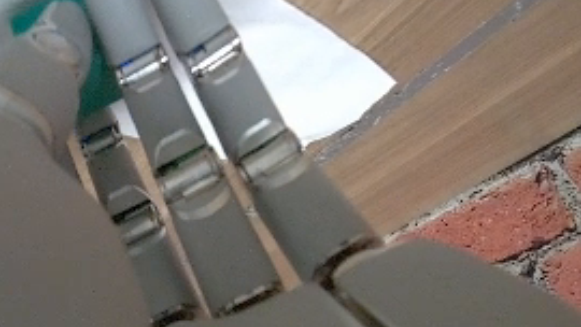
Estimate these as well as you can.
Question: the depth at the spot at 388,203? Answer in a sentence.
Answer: It's roughly 49.1 cm from the lens.

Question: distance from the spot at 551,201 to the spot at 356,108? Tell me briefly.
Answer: Estimated: 29.4 cm.

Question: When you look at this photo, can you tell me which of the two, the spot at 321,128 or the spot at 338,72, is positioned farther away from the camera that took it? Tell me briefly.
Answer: Farther: the spot at 321,128

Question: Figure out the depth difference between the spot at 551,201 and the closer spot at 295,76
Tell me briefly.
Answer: Looks like 27.8 cm.

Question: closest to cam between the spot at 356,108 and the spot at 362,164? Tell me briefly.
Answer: The spot at 356,108.

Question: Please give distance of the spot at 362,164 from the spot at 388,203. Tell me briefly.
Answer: Around 12.2 cm.

